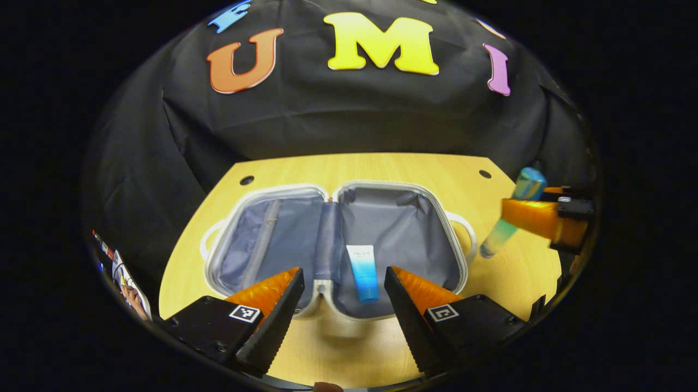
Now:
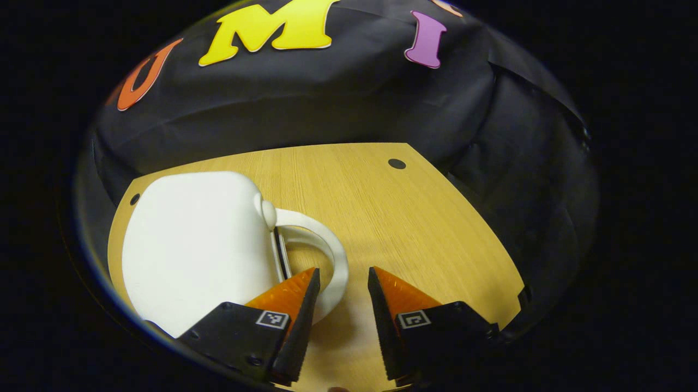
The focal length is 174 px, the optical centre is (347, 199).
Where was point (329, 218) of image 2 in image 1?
[453, 208]
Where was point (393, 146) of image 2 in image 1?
[479, 159]
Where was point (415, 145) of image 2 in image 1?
[495, 160]
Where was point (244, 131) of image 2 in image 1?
[370, 135]
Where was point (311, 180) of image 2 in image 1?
[434, 181]
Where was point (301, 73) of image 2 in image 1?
[420, 94]
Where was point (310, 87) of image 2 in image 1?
[426, 107]
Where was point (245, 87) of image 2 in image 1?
[376, 99]
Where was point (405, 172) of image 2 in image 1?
[491, 181]
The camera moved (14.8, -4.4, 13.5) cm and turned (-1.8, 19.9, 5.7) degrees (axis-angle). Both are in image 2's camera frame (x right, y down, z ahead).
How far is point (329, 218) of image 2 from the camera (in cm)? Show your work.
In image 1: (453, 208)
Lens distortion: too large to triangulate
Estimated depth ≈ 29.7 cm
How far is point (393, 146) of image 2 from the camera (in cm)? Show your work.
In image 1: (479, 159)
Lens distortion: too large to triangulate
Estimated depth ≈ 56.0 cm
